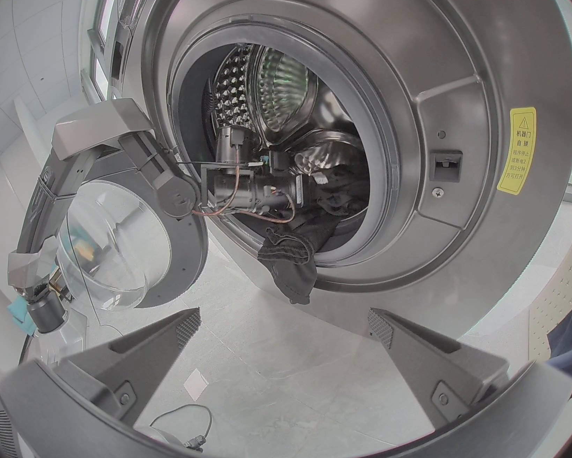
How much farther off is pixel (389, 364) than pixel (395, 87)? (in cm) Number only.
Answer: 26.6
How much farther off is pixel (235, 321) than pixel (324, 98)? (in cm) Number only.
Answer: 26.2
How much farther off is pixel (410, 259) than pixel (438, 212)? (in cm) Number only.
Answer: 4.8
Looking at this photo, what's the depth of pixel (217, 283)? (in cm) Number only.
Answer: 77.1
Give me the direct distance from pixel (438, 212) to pixel (389, 364). (in cm) Number only.
Answer: 43.5
Please give distance of pixel (410, 259) from pixel (395, 87). (in cm) Number only.
Answer: 15.3
What distance separates pixel (235, 321) from pixel (217, 283)? (in cm) Number only.
Answer: 22.7
